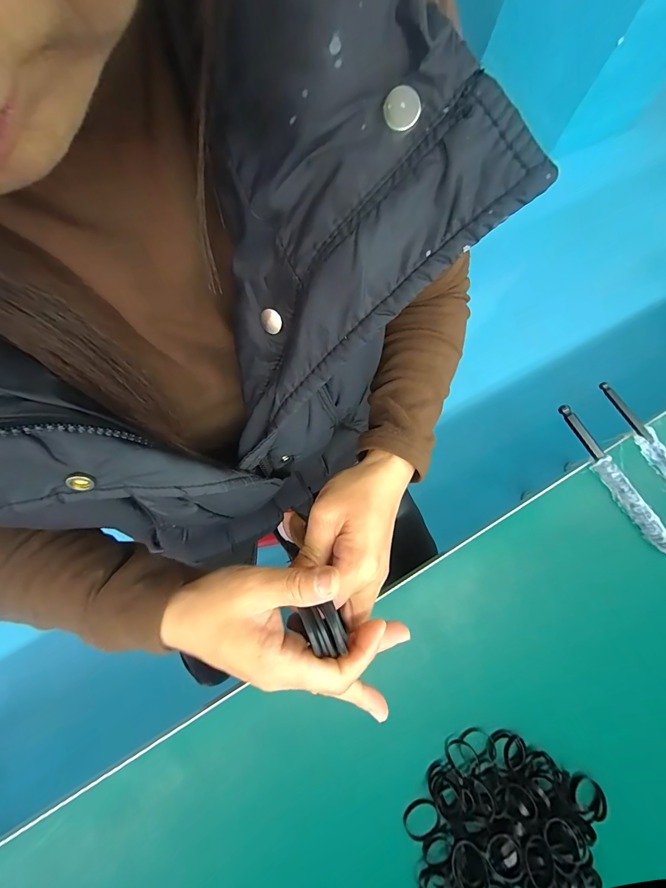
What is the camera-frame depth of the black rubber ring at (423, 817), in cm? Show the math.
Edges: (421, 797), (421, 843)
True size across the line of sight ≈ 3.6 cm
Size in the image = 843 - 797 = 46 px
Focal length ≈ 360 px
Depth = focal length × true size / size in the image = 360 × 3.6 / 46 = 28.2 cm
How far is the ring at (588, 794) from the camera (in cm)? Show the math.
Edges: (576, 772), (602, 821)
True size across the line of sight ≈ 4.5 cm
Size in the image = √((602 - 576)² + (821 - 772)²) = 55 px
Depth = focal length × true size / size in the image = 360 × 4.5 / 55 = 29.5 cm
